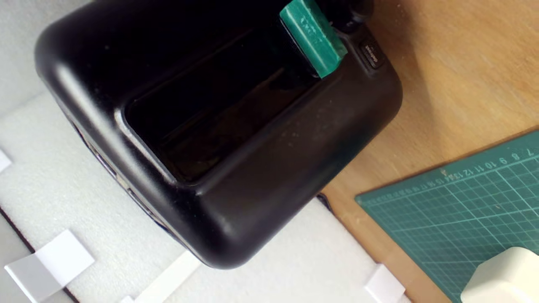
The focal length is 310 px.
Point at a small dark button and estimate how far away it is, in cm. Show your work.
Pixel: (369, 47)
Edge pixels: (364, 40), (380, 65)
Size in the image = sqrt((380 - 364)**2 + (65 - 40)**2) = 30 px
Actual size ~ 2.1 cm
Distance = focal length * actual size / size in the image = 310 * 2.1 / 30 = 21.7 cm
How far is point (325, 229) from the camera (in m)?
0.467
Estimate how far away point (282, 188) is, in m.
0.196
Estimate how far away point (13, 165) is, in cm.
47.5
